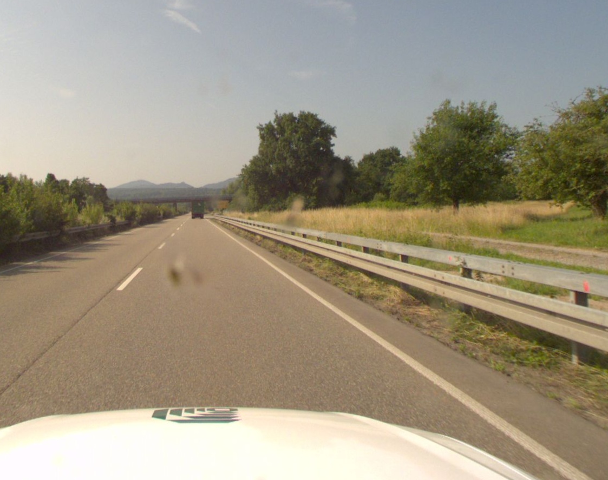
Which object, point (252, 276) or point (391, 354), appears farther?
point (252, 276)

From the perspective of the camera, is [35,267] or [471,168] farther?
[471,168]

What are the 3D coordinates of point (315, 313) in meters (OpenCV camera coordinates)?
(0.09, 1.08, 8.17)

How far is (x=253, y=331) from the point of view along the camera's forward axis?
6831mm

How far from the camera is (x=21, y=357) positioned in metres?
5.16

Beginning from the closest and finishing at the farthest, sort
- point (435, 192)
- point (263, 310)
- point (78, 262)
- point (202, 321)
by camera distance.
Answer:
point (202, 321)
point (263, 310)
point (78, 262)
point (435, 192)

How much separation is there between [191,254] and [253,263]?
14.1ft

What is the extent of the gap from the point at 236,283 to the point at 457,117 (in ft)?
90.1

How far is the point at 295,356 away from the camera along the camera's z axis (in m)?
5.73

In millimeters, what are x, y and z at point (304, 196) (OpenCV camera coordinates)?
(-580, -6492, 81550)

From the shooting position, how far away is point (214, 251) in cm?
2007

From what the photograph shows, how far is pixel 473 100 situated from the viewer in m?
35.3

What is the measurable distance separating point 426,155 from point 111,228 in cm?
2469

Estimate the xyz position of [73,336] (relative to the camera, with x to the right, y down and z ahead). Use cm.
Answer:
(-288, 121, 619)

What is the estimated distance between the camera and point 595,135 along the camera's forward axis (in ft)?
67.2

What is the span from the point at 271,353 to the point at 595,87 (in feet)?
59.5

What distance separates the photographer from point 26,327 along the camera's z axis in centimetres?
667

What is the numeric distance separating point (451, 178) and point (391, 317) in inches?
1033

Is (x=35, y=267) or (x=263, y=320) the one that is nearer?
(x=263, y=320)

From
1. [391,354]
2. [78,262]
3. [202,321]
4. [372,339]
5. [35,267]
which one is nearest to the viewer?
[391,354]

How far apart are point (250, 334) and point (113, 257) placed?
41.3 ft

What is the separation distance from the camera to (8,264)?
15866mm

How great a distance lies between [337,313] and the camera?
826 centimetres
